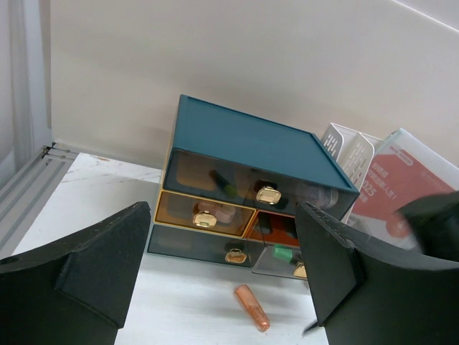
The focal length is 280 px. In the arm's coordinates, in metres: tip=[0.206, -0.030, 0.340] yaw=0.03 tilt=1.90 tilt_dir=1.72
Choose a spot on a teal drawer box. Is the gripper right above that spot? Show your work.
Teal drawer box: pixel (233, 157)
Spot straight below the gripper: below the picture
Offset right in the picture ≈ 0.042 m
Offset up in the picture ≈ 0.268 m
Picture right, in the arm's axes = (cos(yaw), sin(yaw)) = (cos(0.03), sin(0.03)) = (1.000, 0.030)
Picture up, in the arm's axes = (-sin(yaw), cos(yaw)) = (-0.030, 1.000)
Move = offset right * picture right + offset up * picture up = 0.042 * (1.000, 0.030) + 0.268 * (-0.030, 1.000) = (0.034, 0.269) m
Goal = tip + move = (0.206, -0.030) + (0.034, 0.269) = (0.240, 0.239) m
Length of the move = sqrt(0.034^2 + 0.269^2) = 0.271 m
Lined up (within 0.02 m)? 0.271 >= 0.02, so no
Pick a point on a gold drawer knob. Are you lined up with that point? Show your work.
Gold drawer knob: pixel (203, 219)
Spot straight below the gripper: below the picture
Offset right in the picture ≈ 0.027 m
Offset up in the picture ≈ 0.242 m
Picture right, in the arm's axes = (cos(yaw), sin(yaw)) = (cos(0.03), sin(0.03)) = (1.000, 0.030)
Picture up, in the arm's axes = (-sin(yaw), cos(yaw)) = (-0.030, 1.000)
Move = offset right * picture right + offset up * picture up = 0.027 * (1.000, 0.030) + 0.242 * (-0.030, 1.000) = (0.020, 0.243) m
Goal = tip + move = (0.206, -0.030) + (0.020, 0.243) = (0.226, 0.213) m
Length of the move = sqrt(0.020^2 + 0.243^2) = 0.244 m
Lined up (within 0.02 m)? 0.244 >= 0.02, so no
